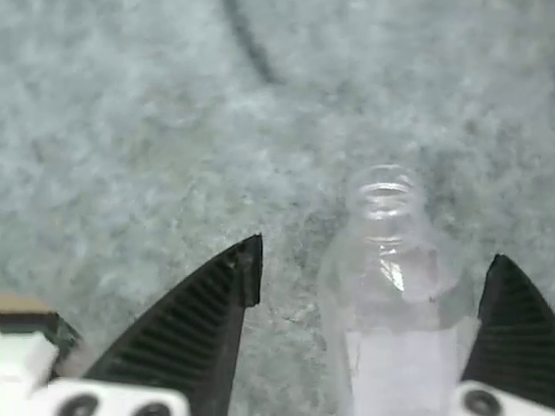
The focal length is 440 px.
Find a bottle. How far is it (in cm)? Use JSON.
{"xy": [403, 264], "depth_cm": 13.5}
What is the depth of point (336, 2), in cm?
11.1
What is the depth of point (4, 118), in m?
0.124
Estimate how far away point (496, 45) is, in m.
0.116
